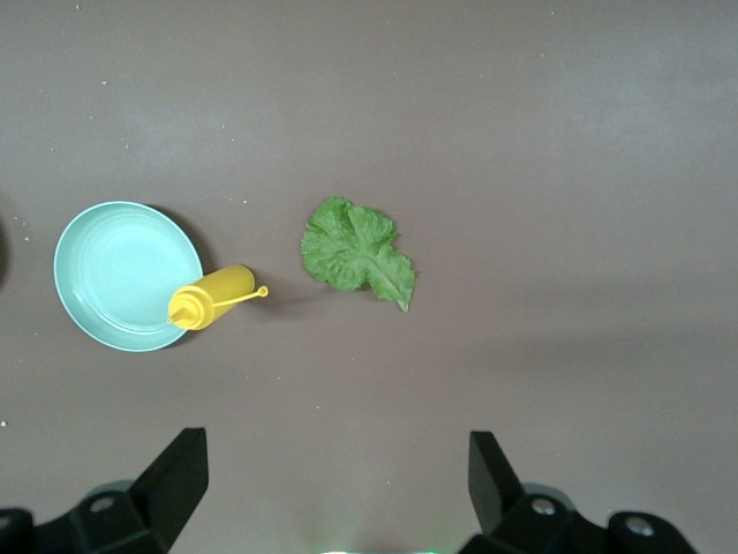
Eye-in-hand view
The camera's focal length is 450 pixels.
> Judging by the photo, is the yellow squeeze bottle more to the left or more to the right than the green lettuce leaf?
left
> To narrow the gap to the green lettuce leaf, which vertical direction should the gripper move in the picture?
up
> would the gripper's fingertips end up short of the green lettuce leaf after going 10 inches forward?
yes
